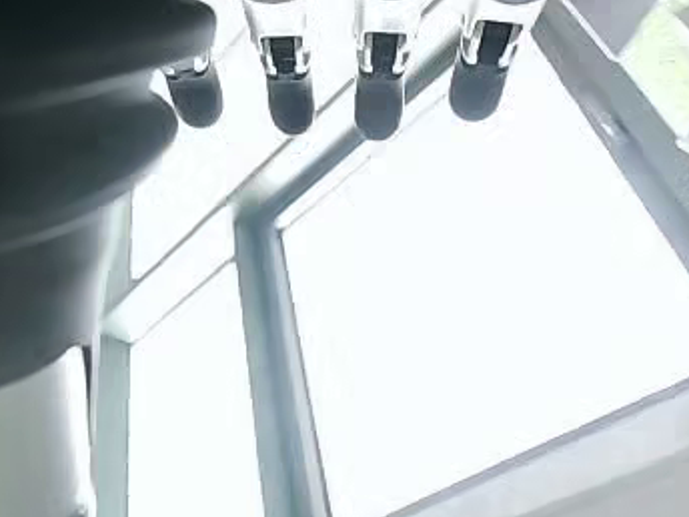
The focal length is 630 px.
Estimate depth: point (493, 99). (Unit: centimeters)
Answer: 17.5 cm
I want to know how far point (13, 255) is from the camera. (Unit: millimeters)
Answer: 61 mm
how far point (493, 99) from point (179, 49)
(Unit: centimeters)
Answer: 12.6 cm
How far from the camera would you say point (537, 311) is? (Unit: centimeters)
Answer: 122.5 cm
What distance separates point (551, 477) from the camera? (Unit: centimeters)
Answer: 97.4 cm
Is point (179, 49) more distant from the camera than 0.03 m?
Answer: Yes
